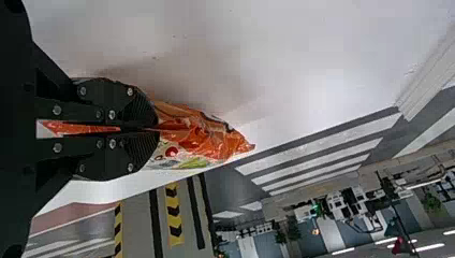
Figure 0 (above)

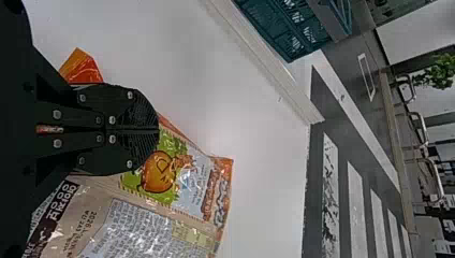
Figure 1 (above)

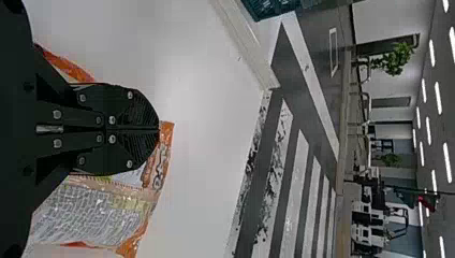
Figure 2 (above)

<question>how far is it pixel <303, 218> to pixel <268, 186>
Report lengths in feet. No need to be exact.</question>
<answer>5 ft</answer>
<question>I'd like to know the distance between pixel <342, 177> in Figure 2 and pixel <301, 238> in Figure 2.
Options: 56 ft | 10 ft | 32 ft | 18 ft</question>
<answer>10 ft</answer>
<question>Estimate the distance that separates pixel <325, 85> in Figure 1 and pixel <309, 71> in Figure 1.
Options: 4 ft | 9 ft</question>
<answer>9 ft</answer>
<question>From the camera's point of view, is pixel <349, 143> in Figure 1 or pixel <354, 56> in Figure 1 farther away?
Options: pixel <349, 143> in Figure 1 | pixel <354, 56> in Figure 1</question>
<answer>pixel <354, 56> in Figure 1</answer>
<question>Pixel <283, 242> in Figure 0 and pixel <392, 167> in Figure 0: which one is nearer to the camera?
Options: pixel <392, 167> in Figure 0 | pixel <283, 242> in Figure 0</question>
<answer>pixel <392, 167> in Figure 0</answer>
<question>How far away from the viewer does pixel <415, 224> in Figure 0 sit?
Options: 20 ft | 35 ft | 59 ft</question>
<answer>35 ft</answer>
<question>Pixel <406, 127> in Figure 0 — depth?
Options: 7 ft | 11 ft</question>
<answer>11 ft</answer>
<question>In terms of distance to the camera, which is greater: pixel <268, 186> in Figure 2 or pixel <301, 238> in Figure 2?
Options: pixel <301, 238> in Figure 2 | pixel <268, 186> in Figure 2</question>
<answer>pixel <301, 238> in Figure 2</answer>
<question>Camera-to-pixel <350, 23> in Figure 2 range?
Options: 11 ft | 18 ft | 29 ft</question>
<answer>29 ft</answer>
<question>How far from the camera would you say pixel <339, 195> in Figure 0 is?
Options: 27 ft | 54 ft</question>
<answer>27 ft</answer>
